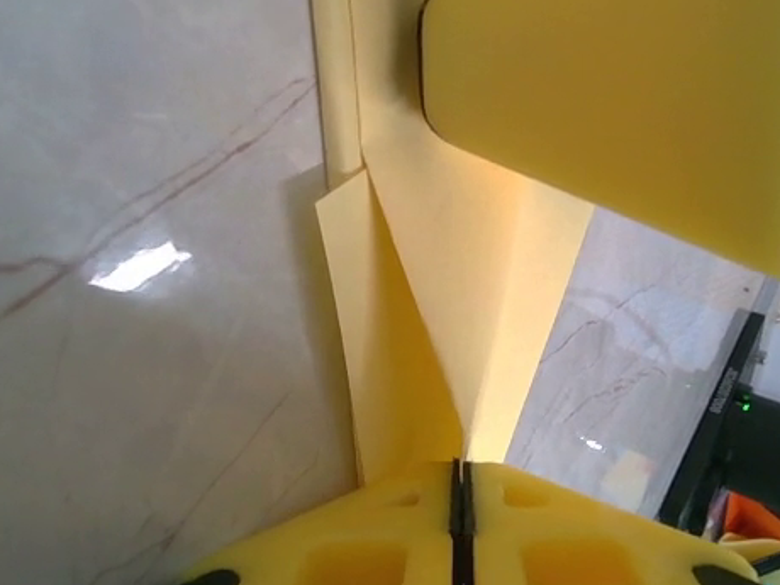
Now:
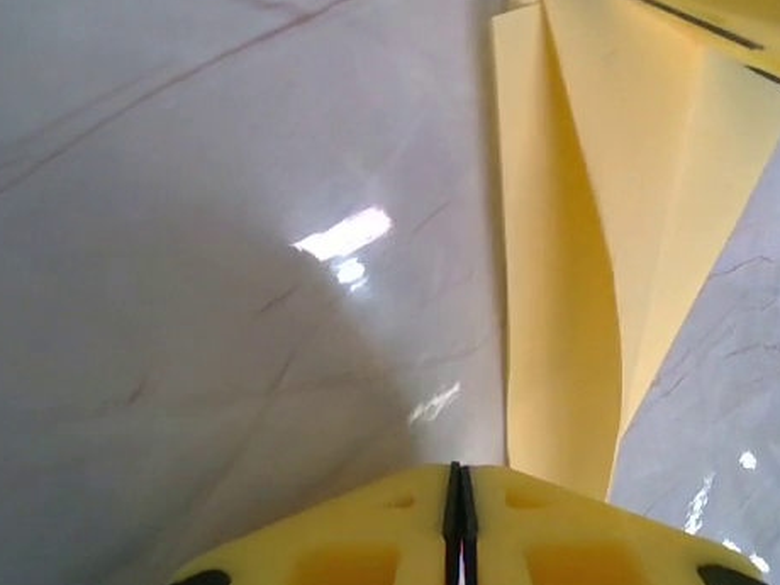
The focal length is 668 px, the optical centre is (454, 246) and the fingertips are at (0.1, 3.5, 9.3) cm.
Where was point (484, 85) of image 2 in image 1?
[308, 266]
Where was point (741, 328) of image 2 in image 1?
[576, 390]
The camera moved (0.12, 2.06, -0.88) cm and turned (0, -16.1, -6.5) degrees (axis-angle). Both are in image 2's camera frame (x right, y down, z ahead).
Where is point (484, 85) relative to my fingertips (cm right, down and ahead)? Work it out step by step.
Match in image 1: (308, 266)
Lens distortion: small
Without the rotation = (308, 266) rotated by (0, 16.1, 6.5) degrees = (496, 260)
Disparity in y = 260 - 85 = 175 px
Pixels from centre = 260 - 246 = 14 px
Depth = (focal length * move down - pixels from centre * move ahead) / disparity = (668 * 2.06 - 14 * (-0.88)) / 175 = (1376.08 - (-12.32)) / 175 = 1388.4 / 175 = 7.9 cm
Right of the camera = (x - centre x) * depth / focal length = (484 - 454) * 7.9 / 668 = 0.4 cm
Down from the camera = (y - centre y) * depth / focal length = (85 - 246) * 7.9 / 668 = -1.9 cm
Offset = (right, down, depth) - fingertips = (0.4, -1.9, 7.9) - (0.1, 3.5, 9.3) = (0.3, -5.4, -1.4) cm
Is that point where the fingertips would close? no
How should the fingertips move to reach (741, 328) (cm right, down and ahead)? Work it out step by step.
Match in image 1: (576, 390)
Lens distortion: small
Without the rotation = (576, 390) rotated by (0, 16.1, 6.5) degrees = (766, 429)
Disparity in y = 429 - 328 = 101 px
Pixels from centre = 429 - 246 = 183 px
Depth = (focal length * move down - pixels from centre * move ahead) / disparity = (668 * 2.06 - 183 * (-0.88)) / 101 = (1376.08 - (-161.04)) / 101 = 1537.12 / 101 = 15.2 cm
Right of the camera = (x - centre x) * depth / focal length = (741 - 454) * 15.2 / 668 = 6.5 cm
Down from the camera = (y - centre y) * depth / focal length = (328 - 246) * 15.2 / 668 = 1.9 cm
Offset = (right, down, depth) - fingertips = (6.5, 1.9, 15.2) - (0.1, 3.5, 9.3) = (6.4, -1.6, 5.9) cm
Is that point where the fingertips would close? no
